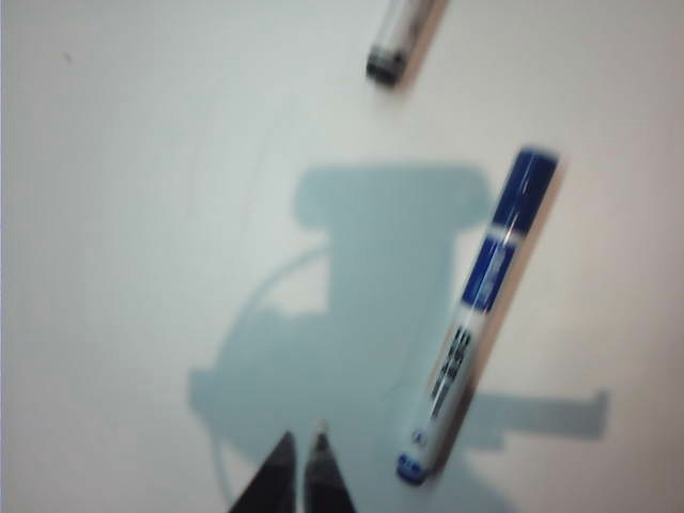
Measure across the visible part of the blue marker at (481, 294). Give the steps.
Real size ≈ 14.7 cm
Endpoints: (406, 479), (539, 153)
Apparent size = √((539 - 406)² + (479 - 153)²) = 352 px
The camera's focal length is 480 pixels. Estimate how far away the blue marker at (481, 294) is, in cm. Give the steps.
Distance = focal length · real size / apparent size = 480 · 14.7 / 352 = 20.0 cm
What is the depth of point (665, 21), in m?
0.18
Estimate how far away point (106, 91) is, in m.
0.25
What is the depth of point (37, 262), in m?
0.27
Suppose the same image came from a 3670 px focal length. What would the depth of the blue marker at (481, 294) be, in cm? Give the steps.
Distance = focal length · real size / apparent size = 3670 · 14.7 / 352 = 153.3 cm
